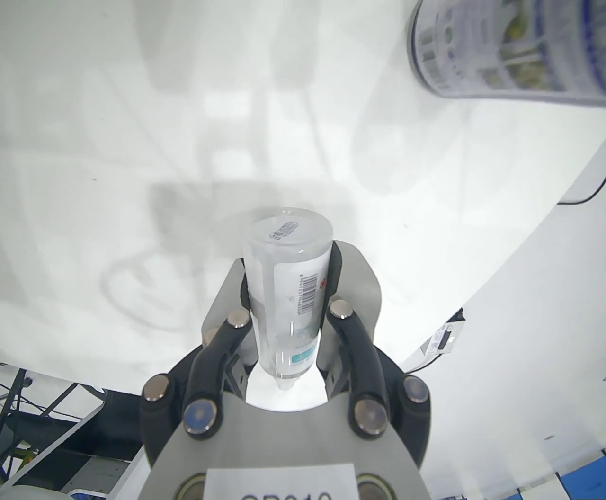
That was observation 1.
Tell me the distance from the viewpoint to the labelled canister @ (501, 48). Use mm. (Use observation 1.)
Approximately 46 millimeters
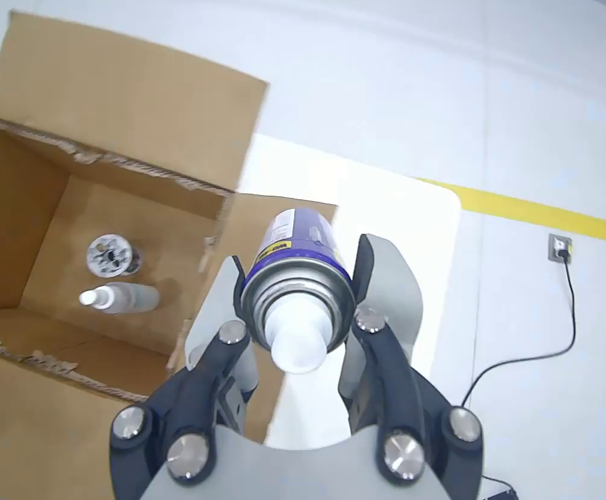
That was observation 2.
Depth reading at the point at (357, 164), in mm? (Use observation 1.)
Approximately 109 millimeters
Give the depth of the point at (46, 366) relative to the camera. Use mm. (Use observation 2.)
Approximately 281 millimeters
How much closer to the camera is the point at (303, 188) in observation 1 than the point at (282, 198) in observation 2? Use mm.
140 millimeters
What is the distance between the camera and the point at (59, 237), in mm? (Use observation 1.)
Approximately 132 millimeters
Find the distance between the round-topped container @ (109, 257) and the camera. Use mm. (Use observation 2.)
Approximately 387 millimeters
